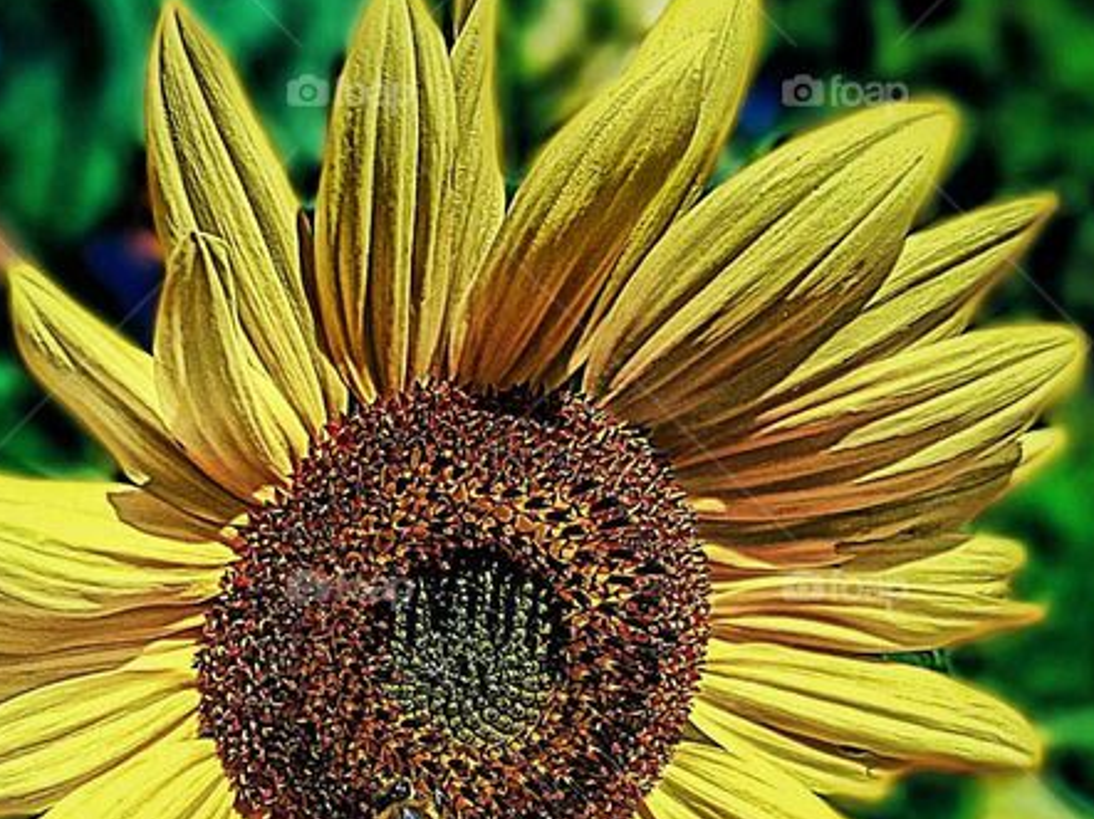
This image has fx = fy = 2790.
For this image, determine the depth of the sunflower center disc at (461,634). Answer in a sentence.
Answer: In this image, the depth of the sunflower center disc at (461,634) is roughly 0.265 m.
